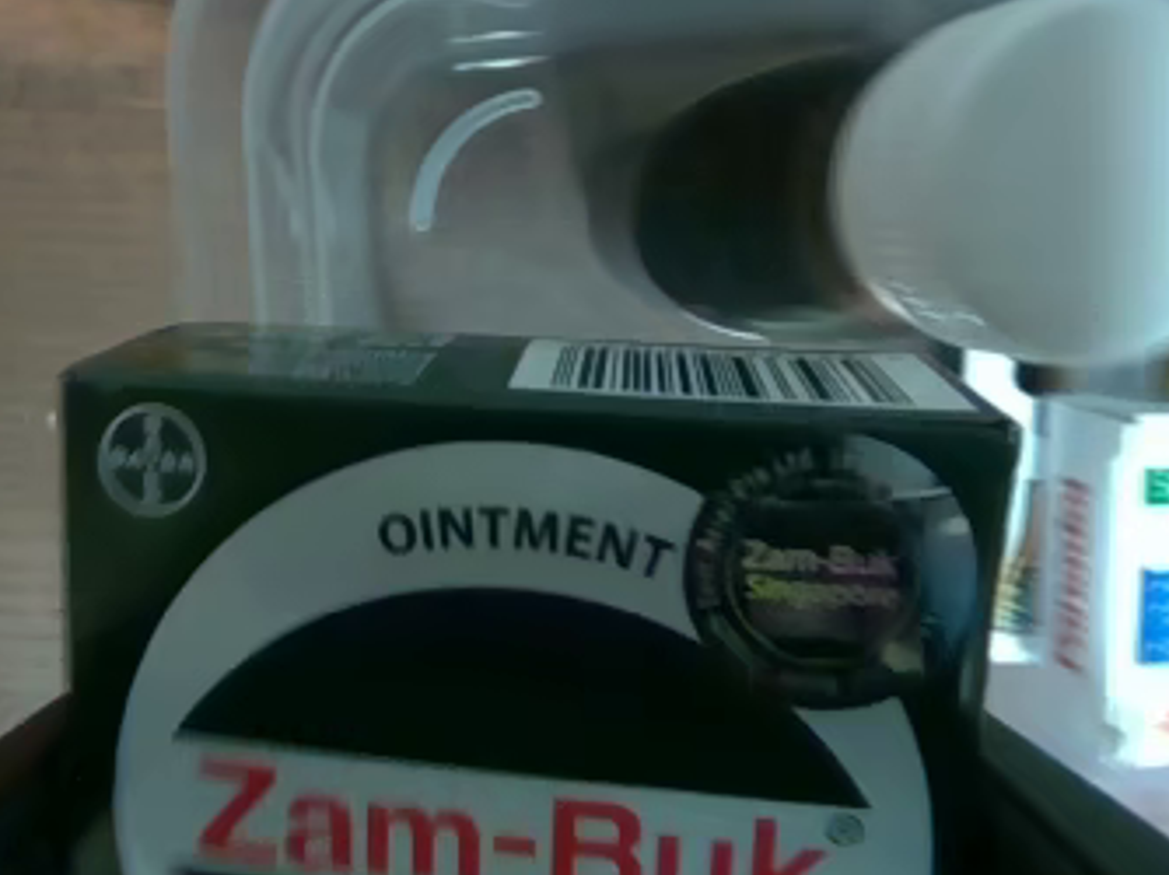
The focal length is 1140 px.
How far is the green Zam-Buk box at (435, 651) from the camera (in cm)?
7.4
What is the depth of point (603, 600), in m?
0.071
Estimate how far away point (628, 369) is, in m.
0.078
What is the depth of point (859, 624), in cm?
7.0
